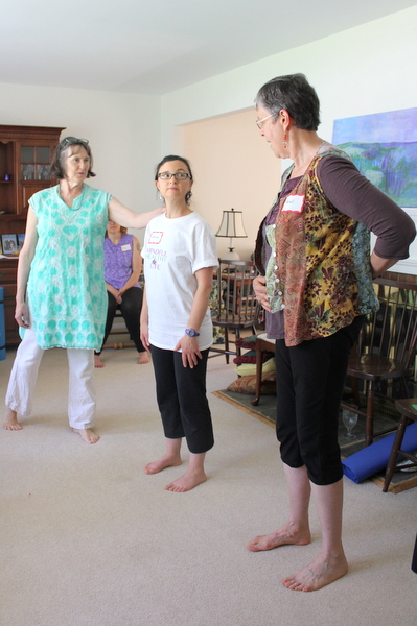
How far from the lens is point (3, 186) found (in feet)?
17.4

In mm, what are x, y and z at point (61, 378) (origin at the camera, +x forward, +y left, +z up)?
(4207, 1134, -503)

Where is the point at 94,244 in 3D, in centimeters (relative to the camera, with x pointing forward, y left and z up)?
(283, 59, 35)

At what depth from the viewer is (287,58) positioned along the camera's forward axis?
405 cm

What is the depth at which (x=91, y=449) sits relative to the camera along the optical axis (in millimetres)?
2924

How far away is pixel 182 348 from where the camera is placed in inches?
89.0

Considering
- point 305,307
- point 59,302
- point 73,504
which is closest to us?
point 305,307

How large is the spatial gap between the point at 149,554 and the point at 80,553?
256 mm

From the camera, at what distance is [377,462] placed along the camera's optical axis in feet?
8.57

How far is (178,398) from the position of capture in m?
2.47

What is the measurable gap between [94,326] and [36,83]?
352 centimetres

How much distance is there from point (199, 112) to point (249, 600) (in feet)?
14.8

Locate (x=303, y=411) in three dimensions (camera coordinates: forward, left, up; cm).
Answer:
(164, -29, -30)

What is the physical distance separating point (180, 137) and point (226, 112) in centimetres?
117

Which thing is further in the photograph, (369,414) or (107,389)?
(107,389)

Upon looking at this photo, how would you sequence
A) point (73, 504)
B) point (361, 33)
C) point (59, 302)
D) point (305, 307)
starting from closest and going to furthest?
1. point (305, 307)
2. point (73, 504)
3. point (59, 302)
4. point (361, 33)

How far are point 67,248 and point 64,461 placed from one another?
42.6 inches

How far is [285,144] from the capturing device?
5.32 feet

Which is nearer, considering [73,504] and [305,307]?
[305,307]

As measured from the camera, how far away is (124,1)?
3055 mm

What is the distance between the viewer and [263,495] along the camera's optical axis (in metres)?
2.47

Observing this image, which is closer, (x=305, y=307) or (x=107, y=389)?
(x=305, y=307)

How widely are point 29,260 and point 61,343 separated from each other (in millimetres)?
487
